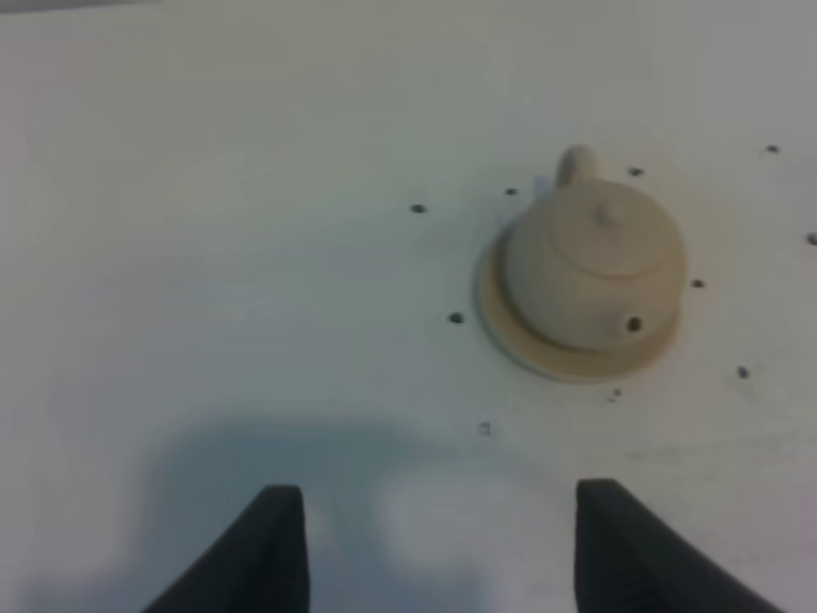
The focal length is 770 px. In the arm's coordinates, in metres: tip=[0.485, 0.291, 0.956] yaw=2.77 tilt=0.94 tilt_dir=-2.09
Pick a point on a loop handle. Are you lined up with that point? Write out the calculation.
Loop handle: at (577, 162)
Going straight down, the gripper lands: below the image
Offset right in the image ≈ 0.118 m
Offset up in the image ≈ 0.231 m
Image right, in the arm's axes = (cos(yaw), sin(yaw)) = (cos(2.77), sin(2.77)) = (-0.932, 0.363)
Image up, in the arm's axes = (-sin(yaw), cos(yaw)) = (-0.363, -0.932)
Move = offset right · image right + offset up · image up = 0.118 · (-0.932, 0.363) + 0.231 · (-0.363, -0.932) = (-0.194, -0.172) m
Target = tip + move = (0.485, 0.291) + (-0.194, -0.172) = (0.291, 0.119) m
Length of the move = √((-0.194)² + (-0.172)²) = 0.259 m
Lined up (within 0.02 m)? 0.259 ≥ 0.02, so no
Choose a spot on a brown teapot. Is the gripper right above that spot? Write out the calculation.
Brown teapot: at (590, 275)
Going straight down, the gripper lands: below the image
Offset right in the image ≈ 0.111 m
Offset up in the image ≈ 0.154 m
Image right, in the arm's axes = (cos(yaw), sin(yaw)) = (cos(2.77), sin(2.77)) = (-0.932, 0.363)
Image up, in the arm's axes = (-sin(yaw), cos(yaw)) = (-0.363, -0.932)
Move = offset right · image right + offset up · image up = 0.111 · (-0.932, 0.363) + 0.154 · (-0.363, -0.932) = (-0.159, -0.103) m
Target = tip + move = (0.485, 0.291) + (-0.159, -0.103) = (0.326, 0.188) m
Length of the move = √((-0.159)² + (-0.103)²) = 0.189 m
Lined up (within 0.02 m)? 0.189 ≥ 0.02, so no
